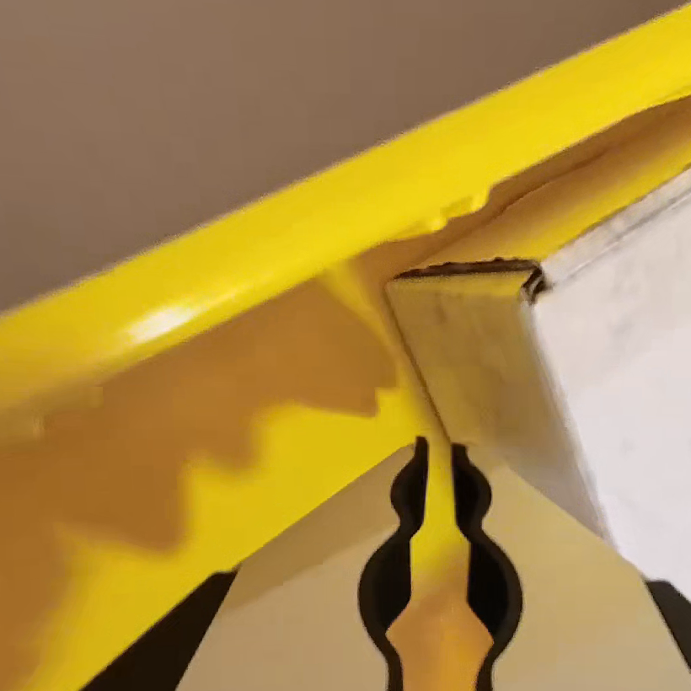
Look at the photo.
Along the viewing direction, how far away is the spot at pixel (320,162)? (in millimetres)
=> 156
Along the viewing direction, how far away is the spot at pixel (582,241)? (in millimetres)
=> 113
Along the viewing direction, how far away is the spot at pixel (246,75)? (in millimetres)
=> 150
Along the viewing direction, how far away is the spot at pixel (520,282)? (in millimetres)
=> 113
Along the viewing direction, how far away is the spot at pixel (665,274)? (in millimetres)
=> 119
